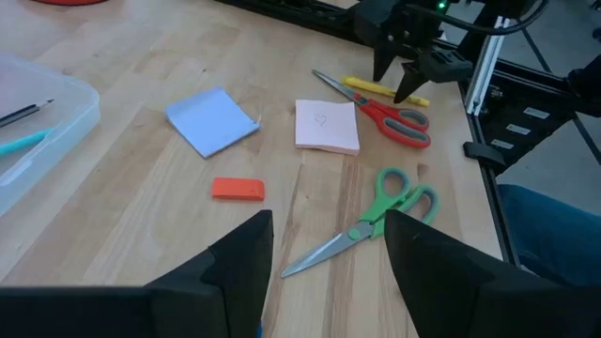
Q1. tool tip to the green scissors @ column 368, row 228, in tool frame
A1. Should be 5.4 centimeters to the right, 9.9 centimeters down and 16.6 centimeters forward.

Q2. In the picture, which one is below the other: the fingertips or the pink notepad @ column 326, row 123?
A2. In the picture, the fingertips are below the pink notepad @ column 326, row 123.

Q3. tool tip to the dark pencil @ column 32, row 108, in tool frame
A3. Should be 27.5 centimeters to the left, 1.3 centimeters up and 20.0 centimeters forward.

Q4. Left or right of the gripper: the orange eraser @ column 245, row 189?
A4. My answer: left.

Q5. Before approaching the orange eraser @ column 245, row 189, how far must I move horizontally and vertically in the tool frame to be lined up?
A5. The alignment correction needed for the orange eraser @ column 245, row 189 in the gripper's frame is 6.6 centimeters to the left and 6.1 centimeters down.

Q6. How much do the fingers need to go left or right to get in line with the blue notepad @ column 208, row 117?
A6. Estimate: 11.8 centimeters to the left.

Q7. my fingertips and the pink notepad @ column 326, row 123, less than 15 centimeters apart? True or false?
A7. False

